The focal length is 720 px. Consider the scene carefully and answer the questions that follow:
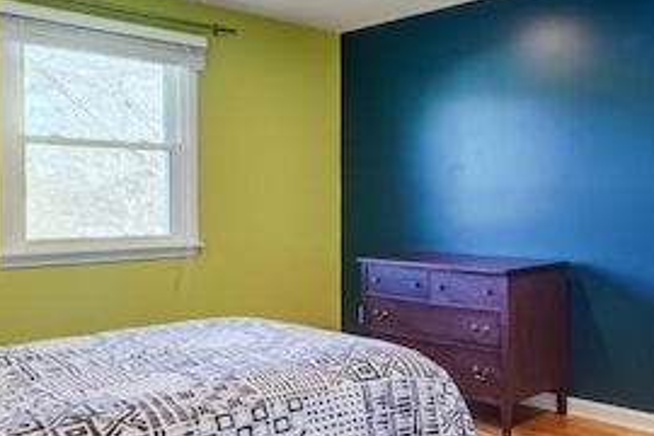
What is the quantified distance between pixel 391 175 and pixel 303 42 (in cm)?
104

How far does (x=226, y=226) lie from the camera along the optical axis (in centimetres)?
449

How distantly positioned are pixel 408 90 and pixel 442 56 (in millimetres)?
332

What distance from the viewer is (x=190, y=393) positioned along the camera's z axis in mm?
2120

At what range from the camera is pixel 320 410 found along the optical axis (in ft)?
7.34

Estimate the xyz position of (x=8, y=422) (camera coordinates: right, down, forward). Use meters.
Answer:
(-0.76, 0.51, 1.93)

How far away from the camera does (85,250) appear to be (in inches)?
156

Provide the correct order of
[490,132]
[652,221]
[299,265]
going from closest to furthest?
1. [652,221]
2. [490,132]
3. [299,265]

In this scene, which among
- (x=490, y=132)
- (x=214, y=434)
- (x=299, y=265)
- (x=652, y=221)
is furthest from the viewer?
(x=299, y=265)

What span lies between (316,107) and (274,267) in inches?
43.2

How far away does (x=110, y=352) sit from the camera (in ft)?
8.87

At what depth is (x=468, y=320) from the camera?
138 inches

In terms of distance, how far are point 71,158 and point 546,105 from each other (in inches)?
97.3

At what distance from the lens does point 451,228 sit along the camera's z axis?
170 inches

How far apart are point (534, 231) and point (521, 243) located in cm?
11

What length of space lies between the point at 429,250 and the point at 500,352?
117cm

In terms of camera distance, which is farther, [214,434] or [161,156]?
[161,156]

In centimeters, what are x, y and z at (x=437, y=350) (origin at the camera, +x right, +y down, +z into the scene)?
(59, 69, 370)

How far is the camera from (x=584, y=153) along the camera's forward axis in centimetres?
358

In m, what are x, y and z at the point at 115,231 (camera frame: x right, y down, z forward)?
(-1.08, 0.08, 4.11)

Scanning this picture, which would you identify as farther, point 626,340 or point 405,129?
point 405,129

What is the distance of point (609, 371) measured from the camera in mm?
3483

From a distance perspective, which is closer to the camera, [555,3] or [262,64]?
[555,3]
